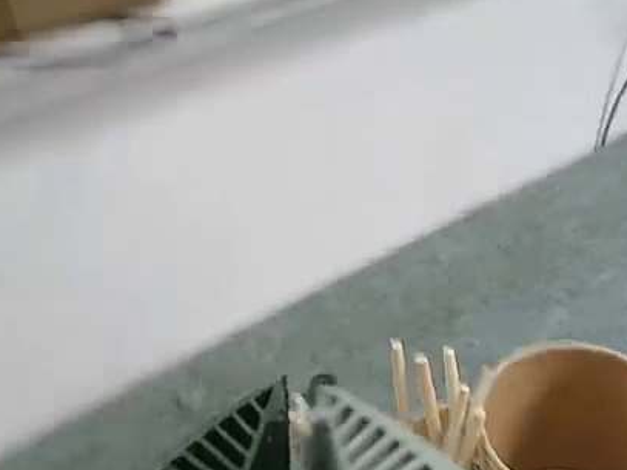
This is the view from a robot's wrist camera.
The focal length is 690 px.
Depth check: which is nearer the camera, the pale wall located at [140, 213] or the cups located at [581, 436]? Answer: The cups is the nearer one.
